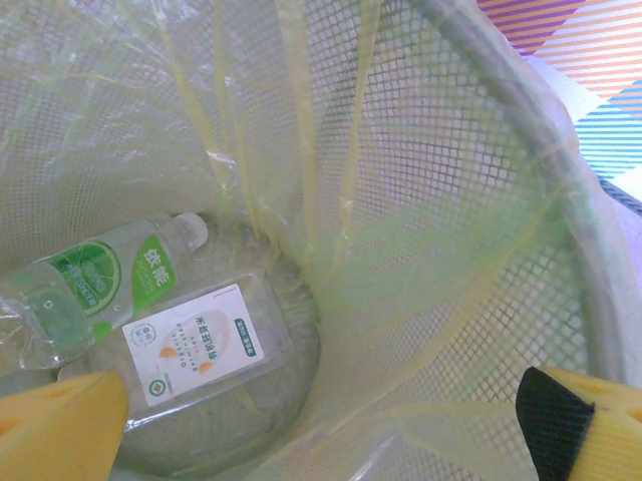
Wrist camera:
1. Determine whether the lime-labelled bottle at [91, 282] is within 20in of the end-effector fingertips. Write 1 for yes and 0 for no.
1
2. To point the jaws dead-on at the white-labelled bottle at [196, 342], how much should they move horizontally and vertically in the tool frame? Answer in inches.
left by 3.6in, then down by 4.8in
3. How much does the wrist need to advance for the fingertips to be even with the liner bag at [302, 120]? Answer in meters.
~0.123m
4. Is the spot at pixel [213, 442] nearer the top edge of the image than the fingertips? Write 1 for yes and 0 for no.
0
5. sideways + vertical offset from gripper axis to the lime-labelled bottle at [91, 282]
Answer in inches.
left by 5.4in, then down by 2.1in
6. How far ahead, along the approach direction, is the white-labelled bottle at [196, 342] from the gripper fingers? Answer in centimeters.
~15.9cm
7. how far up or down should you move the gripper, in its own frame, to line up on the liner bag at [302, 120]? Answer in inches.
up by 1.7in
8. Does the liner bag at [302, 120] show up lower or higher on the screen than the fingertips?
higher
